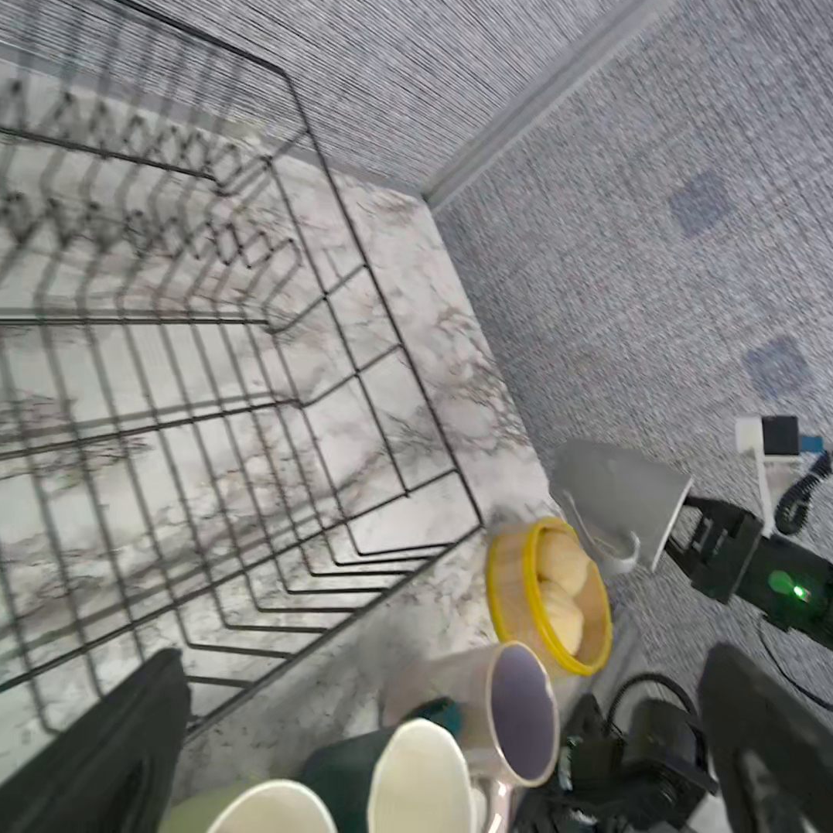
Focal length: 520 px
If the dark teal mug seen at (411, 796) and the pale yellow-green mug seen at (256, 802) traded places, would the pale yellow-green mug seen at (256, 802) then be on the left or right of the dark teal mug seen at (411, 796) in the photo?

Right

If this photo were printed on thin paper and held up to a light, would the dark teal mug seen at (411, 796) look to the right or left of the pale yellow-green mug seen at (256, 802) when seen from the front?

Right

